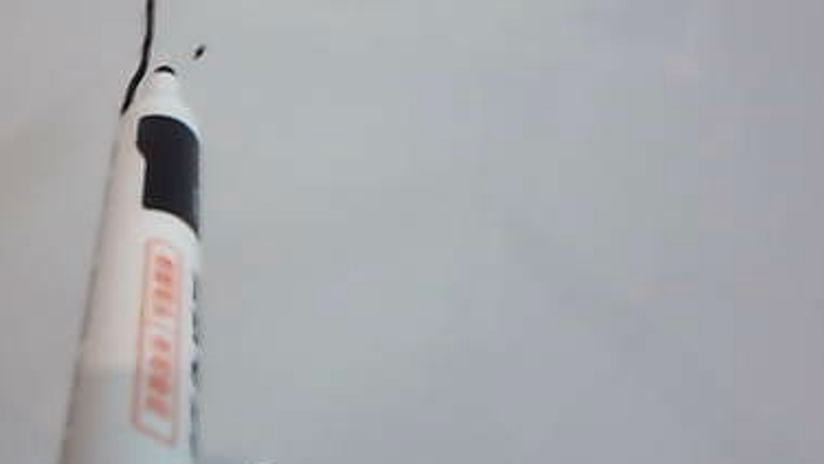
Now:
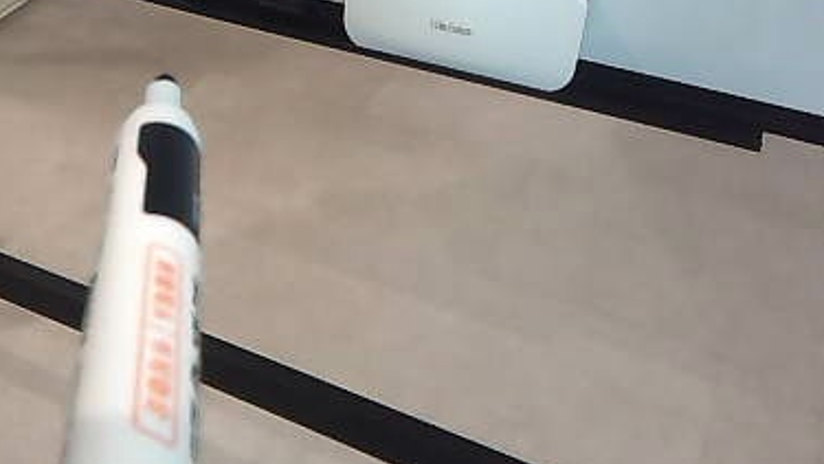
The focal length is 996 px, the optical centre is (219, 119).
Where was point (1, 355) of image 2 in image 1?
out of view
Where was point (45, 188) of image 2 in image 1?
out of view
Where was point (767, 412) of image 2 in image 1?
out of view
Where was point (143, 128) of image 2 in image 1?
moved
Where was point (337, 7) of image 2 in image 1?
out of view
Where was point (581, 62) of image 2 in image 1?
out of view
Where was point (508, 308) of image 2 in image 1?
out of view
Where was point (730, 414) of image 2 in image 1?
out of view
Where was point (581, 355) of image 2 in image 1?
out of view
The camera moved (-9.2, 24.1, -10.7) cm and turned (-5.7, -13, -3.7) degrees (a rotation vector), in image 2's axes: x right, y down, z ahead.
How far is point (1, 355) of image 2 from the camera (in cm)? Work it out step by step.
Match in image 1: out of view, so can't triangulate
Estimated depth ≈ 130.8 cm
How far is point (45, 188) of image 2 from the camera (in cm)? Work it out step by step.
Match in image 1: out of view, so can't triangulate
Estimated depth ≈ 161.0 cm
